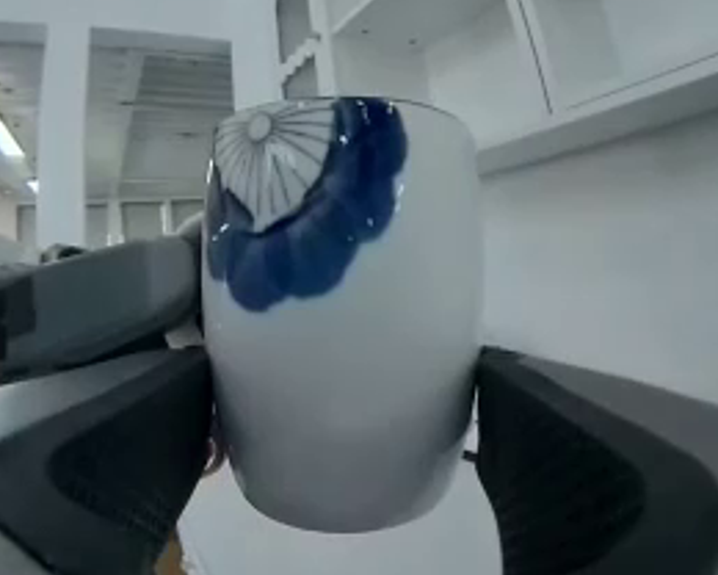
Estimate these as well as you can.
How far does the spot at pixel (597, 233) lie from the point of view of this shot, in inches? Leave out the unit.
24.8

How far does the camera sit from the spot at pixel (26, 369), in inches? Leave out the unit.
5.0

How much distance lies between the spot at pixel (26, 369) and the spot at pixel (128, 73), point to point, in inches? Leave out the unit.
119.7

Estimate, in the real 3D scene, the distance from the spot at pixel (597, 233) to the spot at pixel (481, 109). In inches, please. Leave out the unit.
12.8

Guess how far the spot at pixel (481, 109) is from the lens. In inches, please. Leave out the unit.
29.4

